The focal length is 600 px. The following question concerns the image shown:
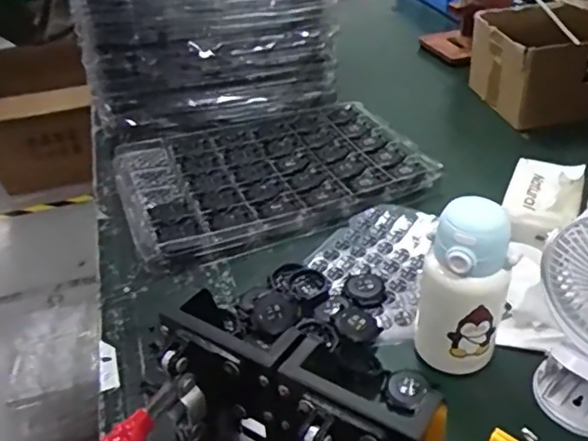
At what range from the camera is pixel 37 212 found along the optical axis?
246.0 cm

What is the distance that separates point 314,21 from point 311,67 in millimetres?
90

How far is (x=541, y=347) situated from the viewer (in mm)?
618

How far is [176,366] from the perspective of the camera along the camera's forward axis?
35.9 cm

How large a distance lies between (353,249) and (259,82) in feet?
1.584

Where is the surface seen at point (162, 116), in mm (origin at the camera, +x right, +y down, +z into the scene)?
(-239, -189, 1101)

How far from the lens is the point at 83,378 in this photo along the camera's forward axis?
54.81 inches

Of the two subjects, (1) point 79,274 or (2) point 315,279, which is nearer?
(2) point 315,279

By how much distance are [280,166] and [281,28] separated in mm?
289

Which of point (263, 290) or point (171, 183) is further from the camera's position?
point (171, 183)

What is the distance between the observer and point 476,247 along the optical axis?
0.518 m

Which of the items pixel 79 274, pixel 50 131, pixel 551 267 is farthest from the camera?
pixel 50 131

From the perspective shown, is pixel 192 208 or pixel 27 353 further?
pixel 27 353

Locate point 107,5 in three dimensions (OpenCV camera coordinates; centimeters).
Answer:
(-31.4, -36.4, 102.8)

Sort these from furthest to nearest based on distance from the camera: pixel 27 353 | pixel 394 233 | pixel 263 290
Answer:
1. pixel 27 353
2. pixel 394 233
3. pixel 263 290

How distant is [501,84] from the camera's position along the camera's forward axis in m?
1.045

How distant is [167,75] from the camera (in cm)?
109.5

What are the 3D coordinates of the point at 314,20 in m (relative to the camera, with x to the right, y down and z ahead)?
(0.036, -0.360, 1.069)

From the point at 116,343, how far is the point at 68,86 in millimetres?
1860

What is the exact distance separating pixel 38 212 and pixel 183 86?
1.605 m

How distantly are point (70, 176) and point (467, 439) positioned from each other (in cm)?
239.2

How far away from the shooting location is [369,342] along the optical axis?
0.635m

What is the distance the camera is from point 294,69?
112.6 centimetres
